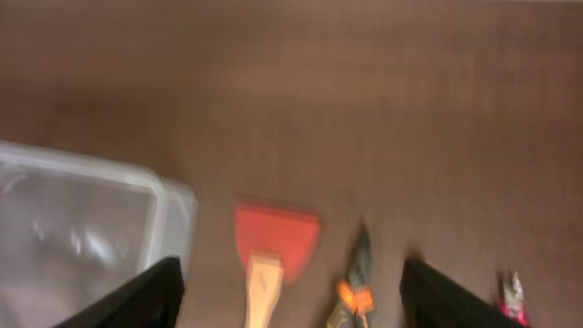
Query: Estimate how much forward motion is left before the fingertips draw even with the container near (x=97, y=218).
A. 23.7 centimeters
B. 13.8 centimeters
C. 40.7 centimeters
D. 70.0 centimeters
Result: A. 23.7 centimeters
Query: Could you work out how far sideways the hand has to go to line up with the container?
A. right by 24.5 centimeters
B. left by 24.5 centimeters
Result: B. left by 24.5 centimeters
